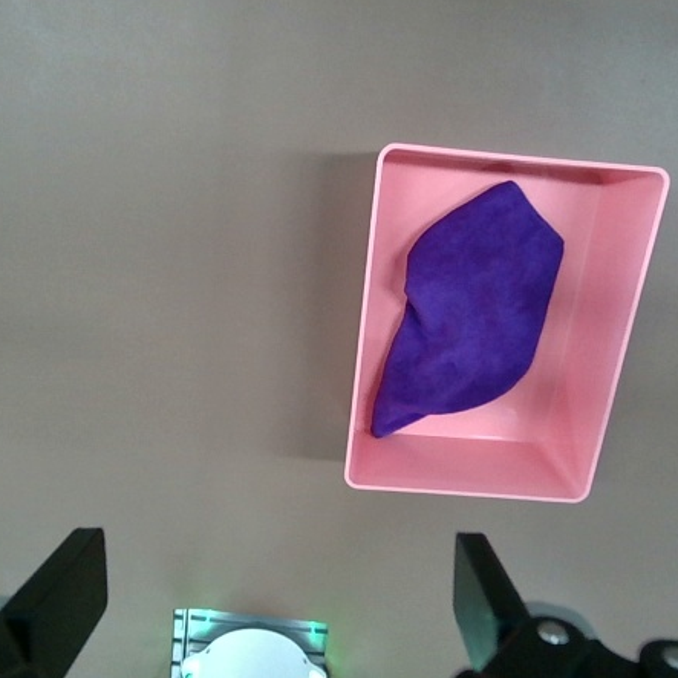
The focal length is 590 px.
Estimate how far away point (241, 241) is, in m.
0.59
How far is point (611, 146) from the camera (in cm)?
56.6
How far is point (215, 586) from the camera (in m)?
0.73
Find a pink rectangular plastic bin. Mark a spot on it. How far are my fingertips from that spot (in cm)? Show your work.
Where the fingertips would meet: pixel (286, 544), depth ≈ 16.4 cm
Pink rectangular plastic bin: pixel (527, 444), depth ≈ 66.2 cm
Forward = object depth - fingertip depth = 66.2 - 16.4 = 49.8 cm
Right of the fingertips ≈ 23.7 cm
Down from the fingertips ≈ 7.1 cm
Total distance = sqrt(forward^2 + right^2 + down^2) = sqrt(49.8^2 + 23.7^2 + 7.1^2) = 55.6 cm
